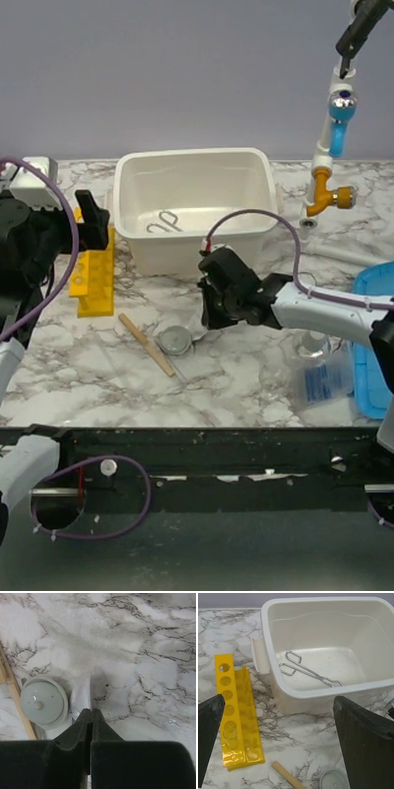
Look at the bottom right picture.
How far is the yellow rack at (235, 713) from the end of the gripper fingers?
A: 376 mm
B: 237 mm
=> B
